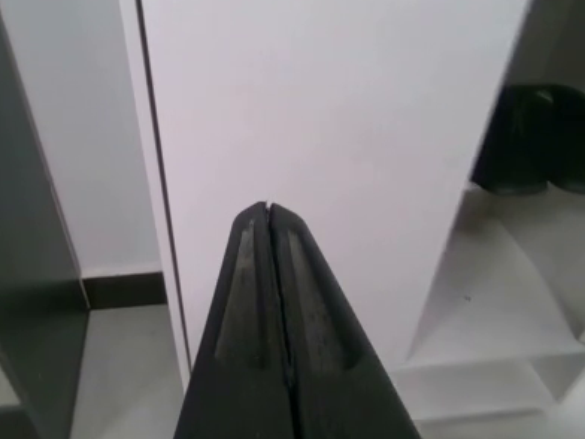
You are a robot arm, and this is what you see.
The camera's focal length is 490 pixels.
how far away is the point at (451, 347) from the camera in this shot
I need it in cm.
65
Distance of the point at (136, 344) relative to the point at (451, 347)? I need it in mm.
477
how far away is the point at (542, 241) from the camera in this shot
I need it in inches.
29
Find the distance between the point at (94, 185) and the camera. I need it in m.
0.70
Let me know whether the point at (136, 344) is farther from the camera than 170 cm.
no
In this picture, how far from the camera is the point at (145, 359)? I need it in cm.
75
